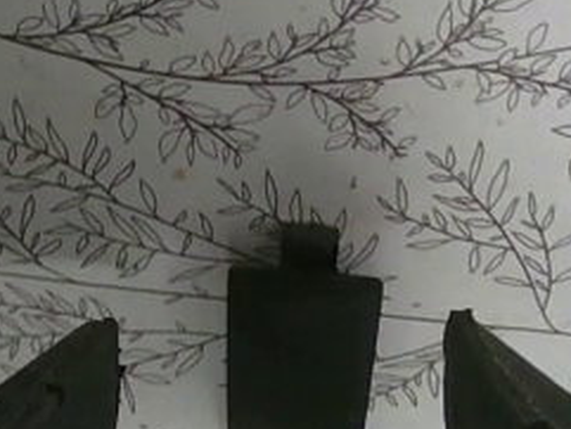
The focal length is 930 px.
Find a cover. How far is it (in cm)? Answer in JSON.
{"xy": [302, 356], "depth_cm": 17.0}
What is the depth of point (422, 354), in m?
0.187
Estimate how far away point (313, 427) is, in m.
0.180
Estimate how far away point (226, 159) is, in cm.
15.6
